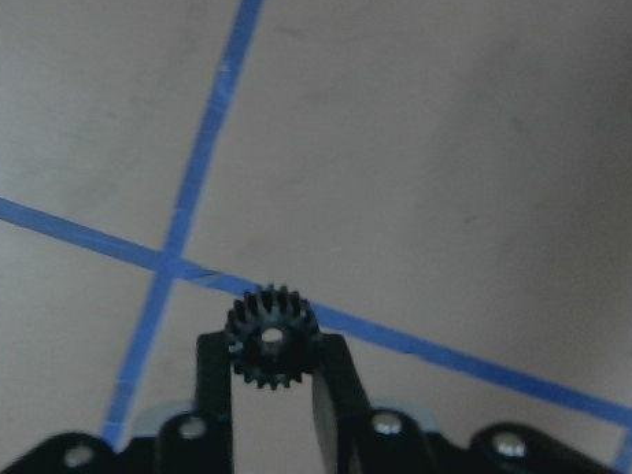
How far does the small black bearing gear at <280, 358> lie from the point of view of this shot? Approximately 15.3 centimeters
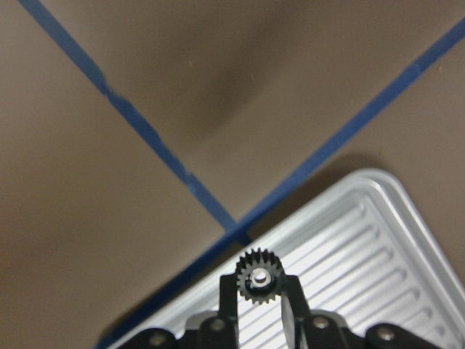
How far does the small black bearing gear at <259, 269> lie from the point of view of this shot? Approximately 15.7 centimeters
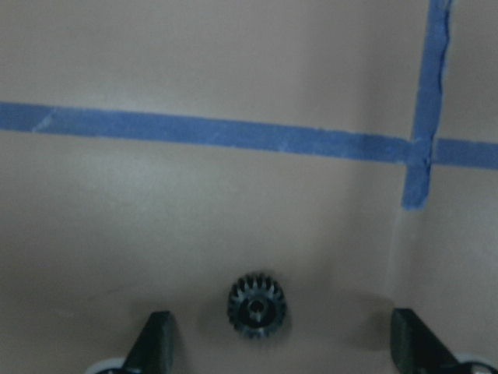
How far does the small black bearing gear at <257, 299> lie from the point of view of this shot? Approximately 13.6 centimeters
